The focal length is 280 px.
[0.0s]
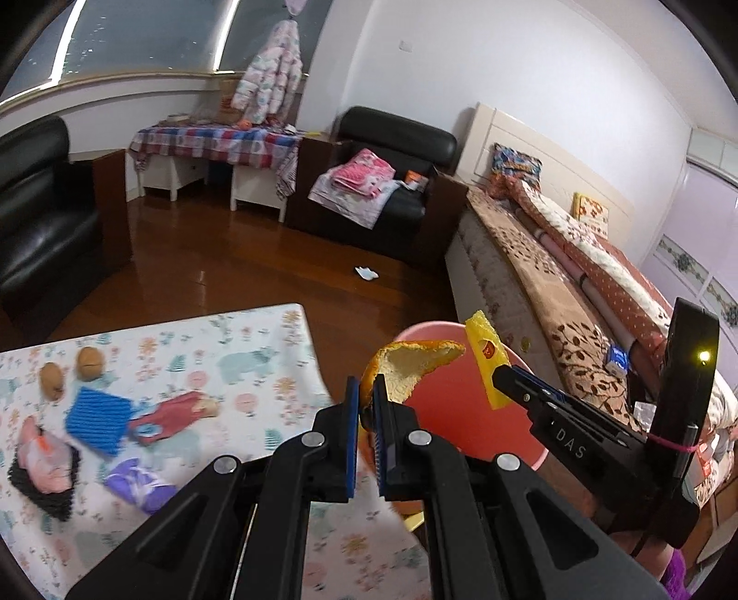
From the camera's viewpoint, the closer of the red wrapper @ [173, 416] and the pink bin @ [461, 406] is the red wrapper.
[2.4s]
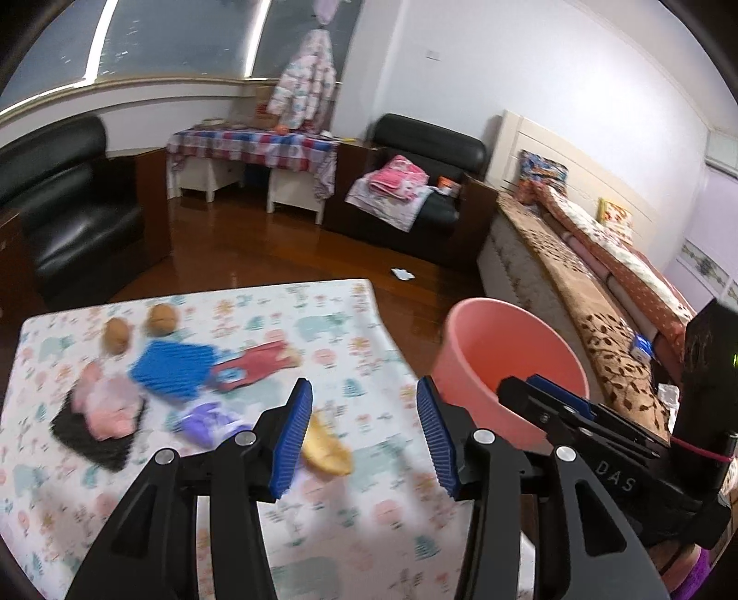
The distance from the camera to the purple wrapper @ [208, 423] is 18cm.
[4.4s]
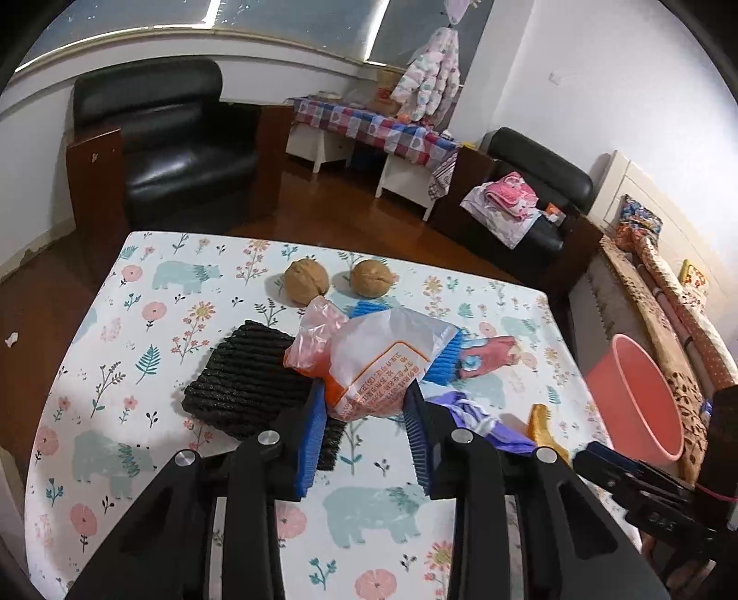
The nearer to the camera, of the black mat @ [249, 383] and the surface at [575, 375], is the black mat @ [249, 383].
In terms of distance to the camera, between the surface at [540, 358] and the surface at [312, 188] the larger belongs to the surface at [312, 188].
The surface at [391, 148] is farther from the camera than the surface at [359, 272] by 122cm.
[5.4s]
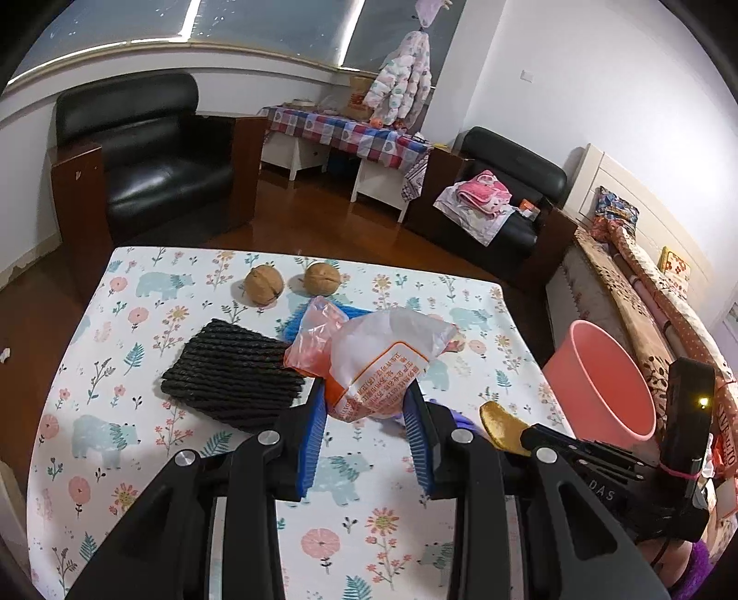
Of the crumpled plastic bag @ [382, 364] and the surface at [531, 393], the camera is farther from the surface at [531, 393].
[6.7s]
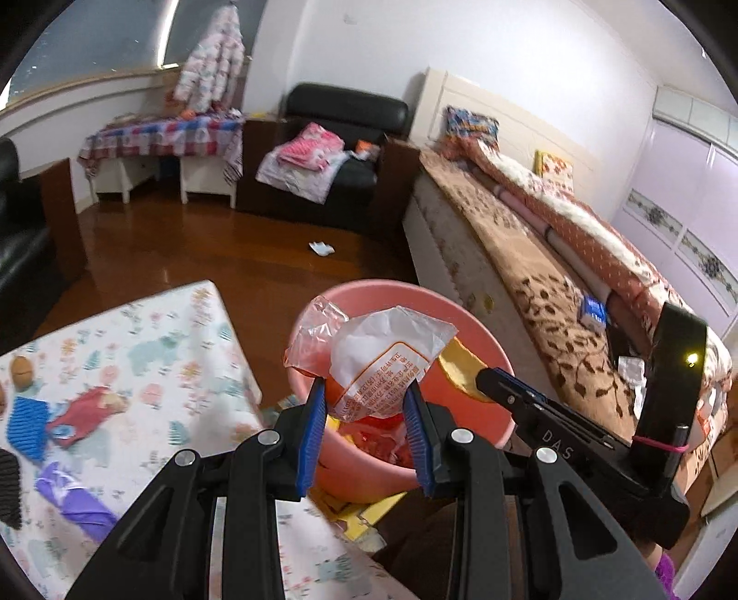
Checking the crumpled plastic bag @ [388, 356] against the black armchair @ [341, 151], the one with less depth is the crumpled plastic bag.
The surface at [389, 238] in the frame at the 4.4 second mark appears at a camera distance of 140cm.
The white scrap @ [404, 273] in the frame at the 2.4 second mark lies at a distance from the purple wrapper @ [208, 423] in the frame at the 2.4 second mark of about 133cm.
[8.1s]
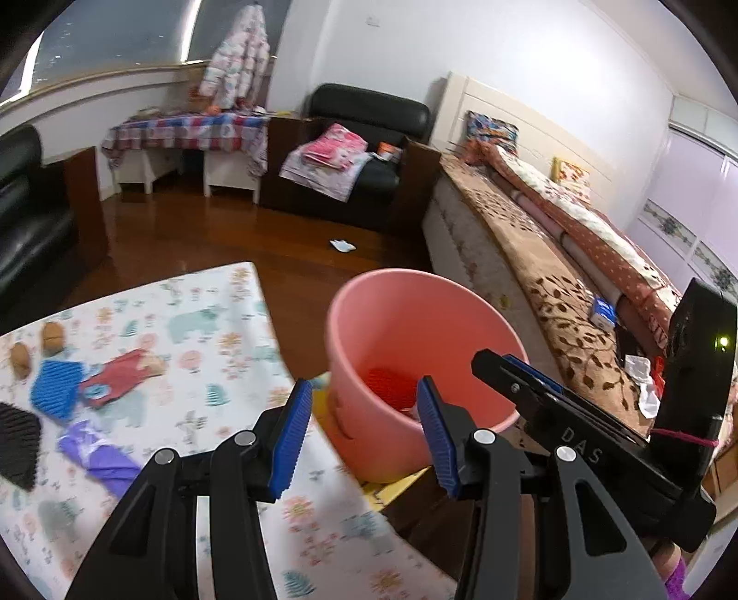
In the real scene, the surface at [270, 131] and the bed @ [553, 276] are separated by 140cm, point to point.
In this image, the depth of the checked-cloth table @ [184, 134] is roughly 114cm.
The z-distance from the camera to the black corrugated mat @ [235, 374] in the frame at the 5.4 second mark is 18cm.
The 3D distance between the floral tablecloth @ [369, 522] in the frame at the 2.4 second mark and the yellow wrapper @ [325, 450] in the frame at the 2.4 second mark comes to 7cm.
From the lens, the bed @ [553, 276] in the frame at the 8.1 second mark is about 54cm away.
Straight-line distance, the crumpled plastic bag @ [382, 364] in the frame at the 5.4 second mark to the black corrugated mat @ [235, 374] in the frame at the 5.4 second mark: 12cm.
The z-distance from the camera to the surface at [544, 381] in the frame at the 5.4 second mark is 27cm.
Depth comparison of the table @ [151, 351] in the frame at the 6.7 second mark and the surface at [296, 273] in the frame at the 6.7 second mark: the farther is the surface at [296, 273] in the frame at the 6.7 second mark.
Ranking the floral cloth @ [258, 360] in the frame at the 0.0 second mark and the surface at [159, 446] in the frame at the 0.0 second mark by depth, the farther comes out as the floral cloth @ [258, 360] in the frame at the 0.0 second mark.
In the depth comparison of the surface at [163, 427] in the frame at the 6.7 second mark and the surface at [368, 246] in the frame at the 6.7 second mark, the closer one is the surface at [163, 427] in the frame at the 6.7 second mark.
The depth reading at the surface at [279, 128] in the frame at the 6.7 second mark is 115cm.
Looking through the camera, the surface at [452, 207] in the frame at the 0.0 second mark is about 134cm away.
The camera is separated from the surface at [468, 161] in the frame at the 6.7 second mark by 136cm.
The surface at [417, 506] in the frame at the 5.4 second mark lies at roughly 16cm from the camera.
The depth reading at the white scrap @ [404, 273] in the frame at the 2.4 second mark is 144cm.
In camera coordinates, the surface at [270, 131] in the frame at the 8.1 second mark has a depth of 118cm.
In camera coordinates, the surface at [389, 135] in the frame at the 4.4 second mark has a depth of 141cm.
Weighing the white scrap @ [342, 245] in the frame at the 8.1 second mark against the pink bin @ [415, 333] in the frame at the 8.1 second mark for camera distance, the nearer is the pink bin.
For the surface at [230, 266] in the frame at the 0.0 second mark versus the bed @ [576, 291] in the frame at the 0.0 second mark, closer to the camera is the bed @ [576, 291] in the frame at the 0.0 second mark.
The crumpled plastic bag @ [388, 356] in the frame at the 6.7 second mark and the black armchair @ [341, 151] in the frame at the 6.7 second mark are 155cm apart.
